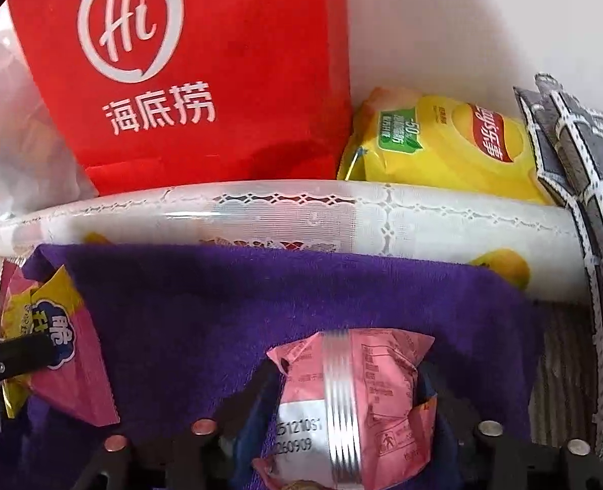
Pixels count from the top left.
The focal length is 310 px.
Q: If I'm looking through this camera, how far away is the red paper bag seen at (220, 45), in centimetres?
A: 12.9 centimetres
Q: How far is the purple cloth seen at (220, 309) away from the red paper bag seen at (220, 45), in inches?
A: 5.5 inches
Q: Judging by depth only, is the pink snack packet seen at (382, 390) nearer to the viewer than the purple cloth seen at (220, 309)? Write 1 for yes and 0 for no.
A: 1
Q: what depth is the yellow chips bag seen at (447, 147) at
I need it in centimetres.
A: 18.2 centimetres
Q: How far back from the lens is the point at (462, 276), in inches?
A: 5.1 inches
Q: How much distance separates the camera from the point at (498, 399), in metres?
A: 0.096 metres
